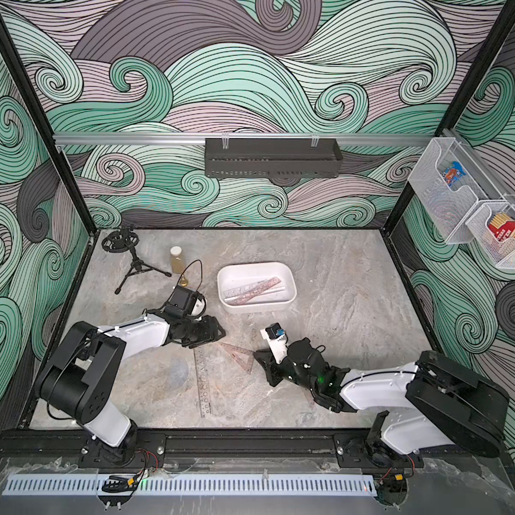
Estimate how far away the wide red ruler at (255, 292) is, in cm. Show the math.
Actual span ≈ 20.2 cm
Edge pixels: (229, 304), (281, 280)
Apparent span = sqrt((281 - 229)^2 + (304 - 280)^2) = 57 px
Focal length ≈ 310 px
Distance from the camera = focal length * actual span / apparent span = 310 * 20.2 / 57 = 109.9 cm
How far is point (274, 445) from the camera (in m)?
0.766
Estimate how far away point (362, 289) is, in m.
1.054
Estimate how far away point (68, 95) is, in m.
0.885
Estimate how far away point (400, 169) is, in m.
1.077
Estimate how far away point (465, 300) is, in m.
0.889
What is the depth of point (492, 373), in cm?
79.4
